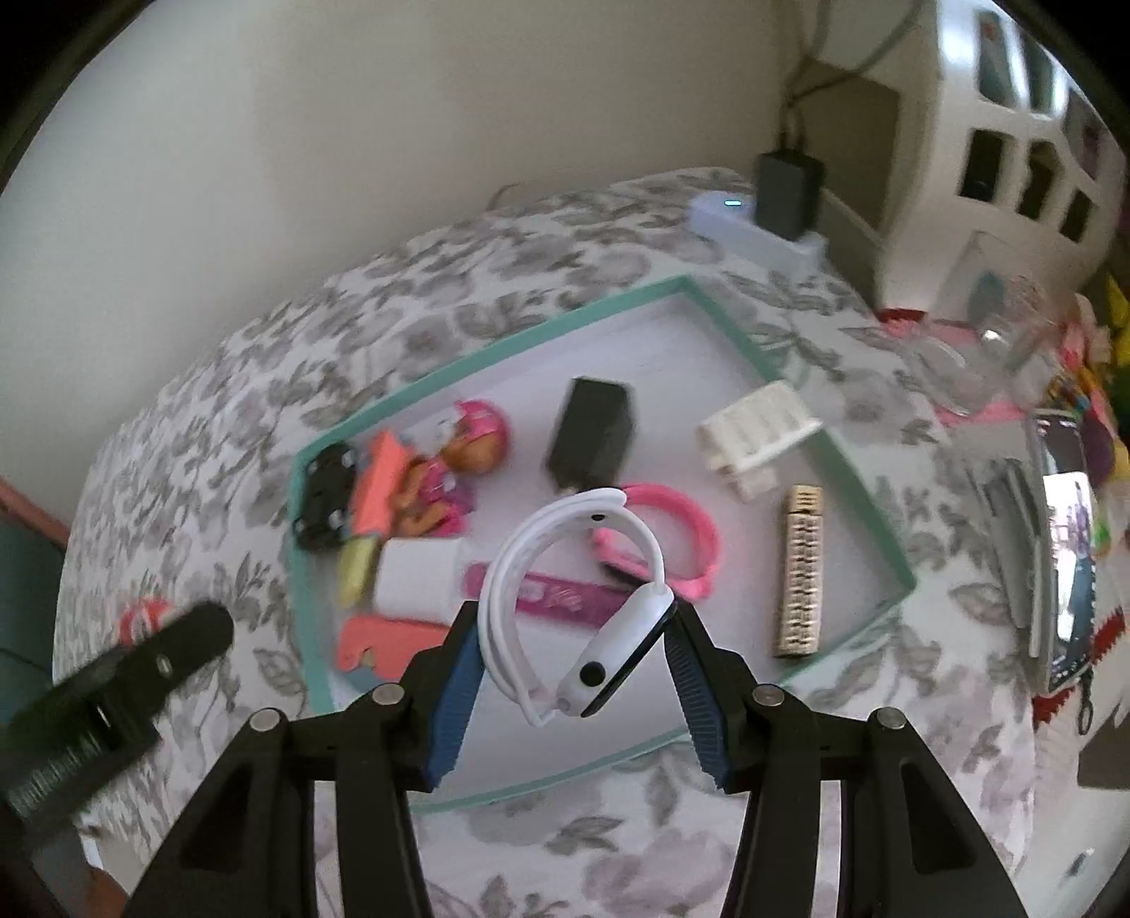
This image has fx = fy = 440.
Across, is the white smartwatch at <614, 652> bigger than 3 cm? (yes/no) Yes
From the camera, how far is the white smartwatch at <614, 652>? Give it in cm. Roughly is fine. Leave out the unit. 9
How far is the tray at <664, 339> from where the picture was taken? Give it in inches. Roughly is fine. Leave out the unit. 10
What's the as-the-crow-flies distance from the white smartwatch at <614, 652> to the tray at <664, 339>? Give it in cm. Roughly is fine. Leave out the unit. 23
